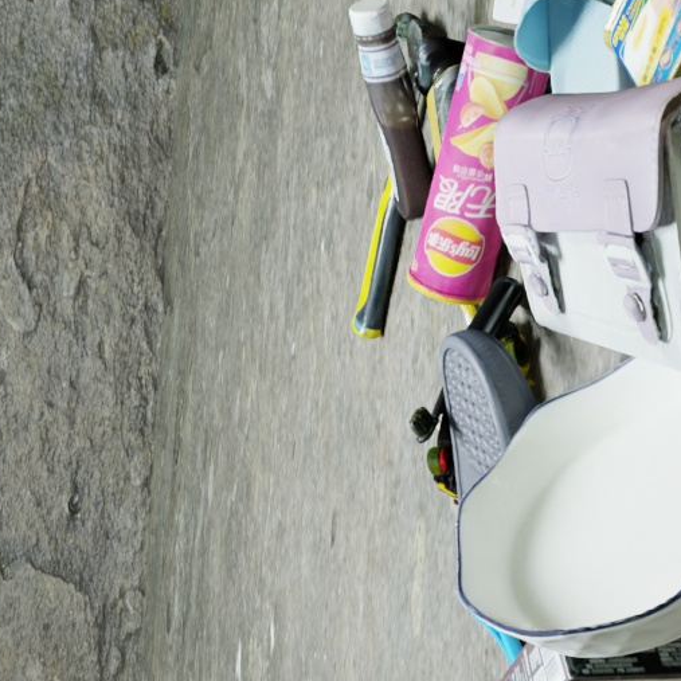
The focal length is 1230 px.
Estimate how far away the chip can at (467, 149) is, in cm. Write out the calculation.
Opposite edges: (511, 30), (438, 301)
Real size parallel to the image plane ≈ 22.0 cm
Size in the image = sqrt((511 - 438)^2 + (301 - 30)^2) = 281 px
Distance = focal length * real size / size in the image = 1230 * 22.0 / 281 = 96.3 cm
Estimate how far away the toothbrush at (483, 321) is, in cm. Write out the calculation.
Opposite edges: (515, 279), (416, 440)
Real size parallel to the image plane ≈ 13.4 cm
Size in the image = sqrt((515 - 416)^2 + (440 - 279)^2) = 189 px
Distance = focal length * real size / size in the image = 1230 * 13.4 / 189 = 87.2 cm
